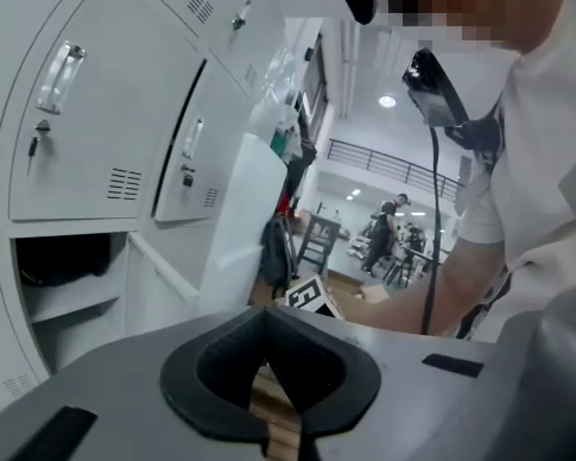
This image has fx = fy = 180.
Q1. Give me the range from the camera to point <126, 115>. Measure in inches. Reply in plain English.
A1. In this image, the depth of point <126, 115> is roughly 8.2 in.

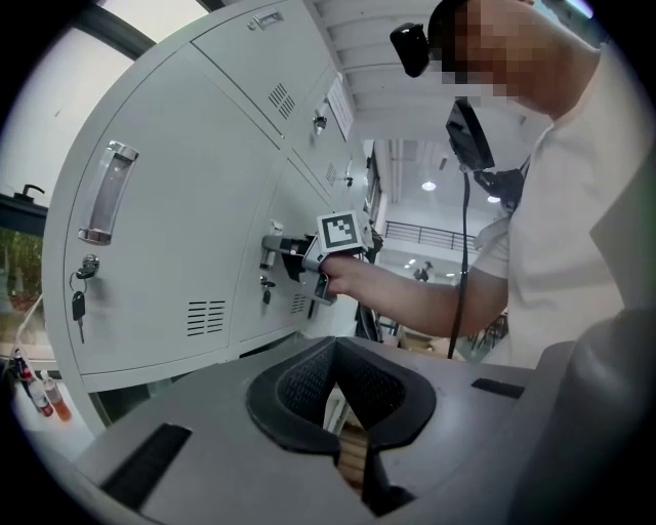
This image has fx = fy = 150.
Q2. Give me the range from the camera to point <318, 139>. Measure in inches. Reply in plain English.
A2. In this image, the depth of point <318, 139> is roughly 15.5 in.

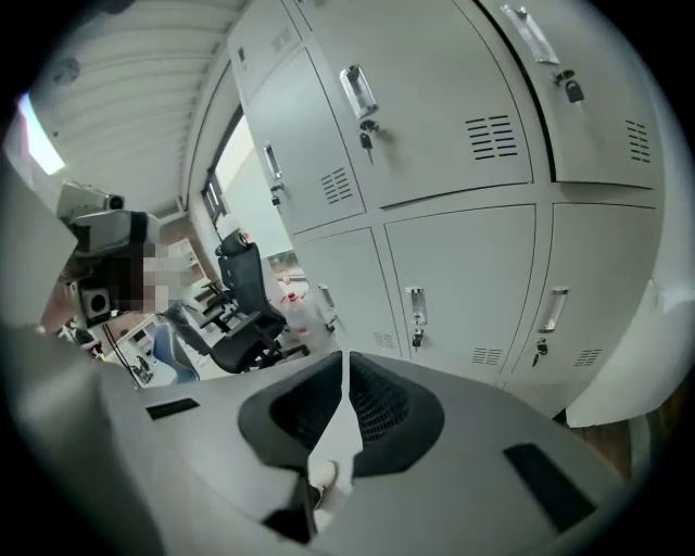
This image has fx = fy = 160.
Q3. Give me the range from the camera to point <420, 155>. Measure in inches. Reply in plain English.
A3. In this image, the depth of point <420, 155> is roughly 8.5 in.

